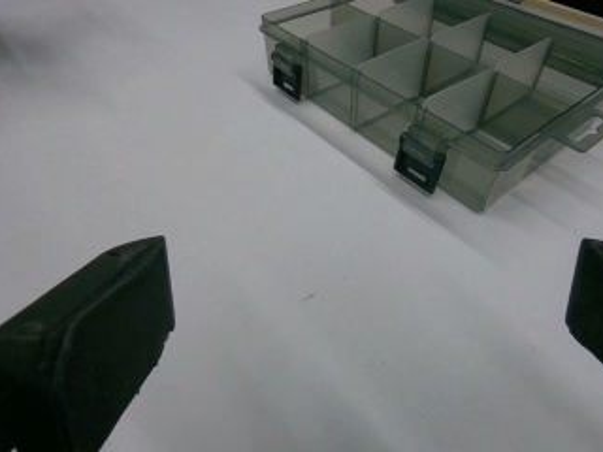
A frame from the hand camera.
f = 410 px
Is the camera more than 30 cm away from the spot at pixel (472, 170)? Write 1 for yes and 0 for no.
0
Is the camera more than 50 cm away from the box @ (462, 85)? Write 1 for yes and 0 for no.
0
Is the camera more than 20 cm away from the spot at pixel (370, 428)? Write 1 for yes and 0 for no.
0
